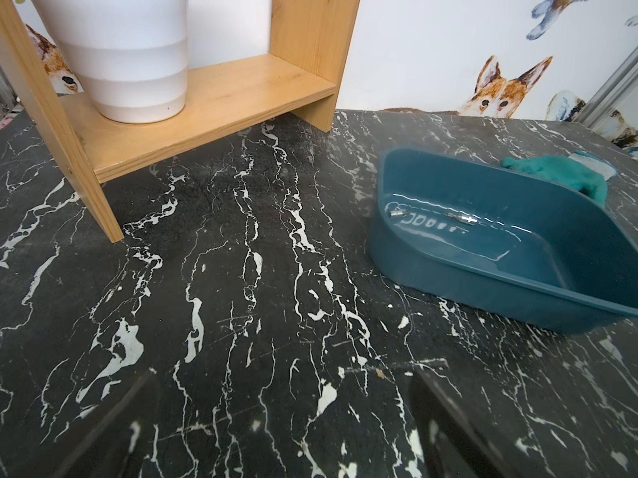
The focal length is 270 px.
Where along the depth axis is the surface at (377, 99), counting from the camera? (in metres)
It's 0.566 m away.
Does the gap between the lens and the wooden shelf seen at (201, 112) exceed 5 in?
Yes
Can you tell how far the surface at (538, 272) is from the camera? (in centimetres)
33.7 cm.
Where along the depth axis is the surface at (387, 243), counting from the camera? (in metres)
Close to 0.258 m.
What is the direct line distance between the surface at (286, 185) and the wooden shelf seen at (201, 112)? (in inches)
5.1 in
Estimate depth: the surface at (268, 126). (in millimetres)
It's roughly 439 mm from the lens.
